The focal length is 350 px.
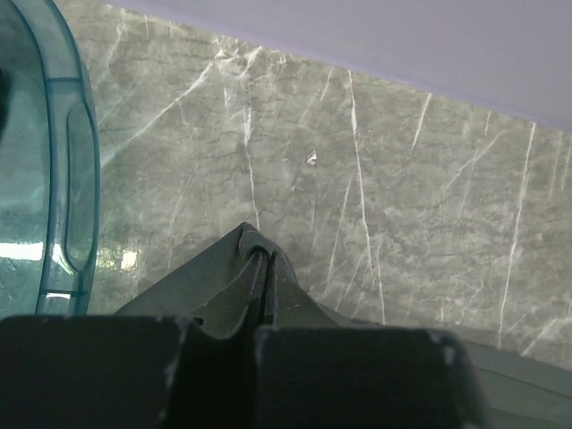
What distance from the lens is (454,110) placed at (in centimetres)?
36.0

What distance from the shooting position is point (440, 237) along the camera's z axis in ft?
1.093

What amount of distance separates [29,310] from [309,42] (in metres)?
0.283

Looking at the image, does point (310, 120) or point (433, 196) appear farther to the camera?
point (433, 196)

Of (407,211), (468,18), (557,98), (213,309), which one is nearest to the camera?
(213,309)

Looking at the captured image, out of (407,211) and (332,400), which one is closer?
(332,400)

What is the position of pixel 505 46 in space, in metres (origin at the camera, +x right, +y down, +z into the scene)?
(0.178, -0.137, 0.280)

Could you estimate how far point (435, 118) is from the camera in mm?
350

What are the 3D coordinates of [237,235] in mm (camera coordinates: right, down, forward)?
(-34, 13, 252)

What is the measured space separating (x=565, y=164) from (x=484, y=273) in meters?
0.186

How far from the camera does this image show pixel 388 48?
0.960 ft

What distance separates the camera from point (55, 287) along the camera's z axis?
157 millimetres

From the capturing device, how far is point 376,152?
32.1 centimetres

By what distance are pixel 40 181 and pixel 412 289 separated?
302 mm

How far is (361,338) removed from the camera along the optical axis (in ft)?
0.106

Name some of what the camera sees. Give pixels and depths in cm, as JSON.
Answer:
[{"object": "tub", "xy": [77, 179], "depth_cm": 17.0}]

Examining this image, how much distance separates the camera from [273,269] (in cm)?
12.0

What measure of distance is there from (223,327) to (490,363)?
1.173 feet
